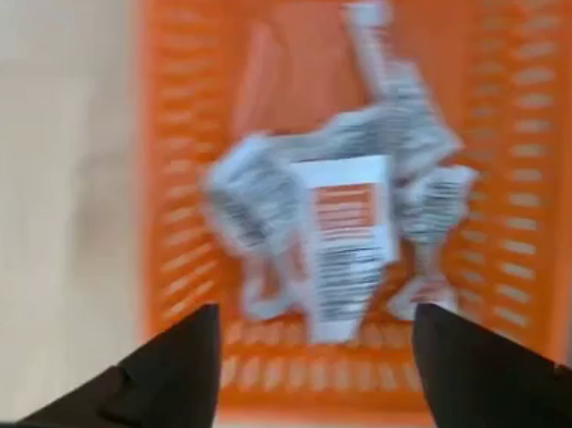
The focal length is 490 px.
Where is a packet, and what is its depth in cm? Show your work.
Position in the image: (348, 232)
Opposite edges: (344, 159), (349, 339)
Span in pixels = sqrt((349 - 344)**2 + (339 - 159)**2) = 180 px
Actual span ~ 6.1 cm
Distance from the camera = focal length * actual span / span in pixels = 490 * 6.1 / 180 = 16.6 cm
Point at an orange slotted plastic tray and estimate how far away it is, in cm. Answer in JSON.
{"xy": [494, 23], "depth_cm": 15.6}
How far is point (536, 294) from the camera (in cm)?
13.1
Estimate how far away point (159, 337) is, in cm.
8.7
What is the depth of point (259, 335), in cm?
17.7
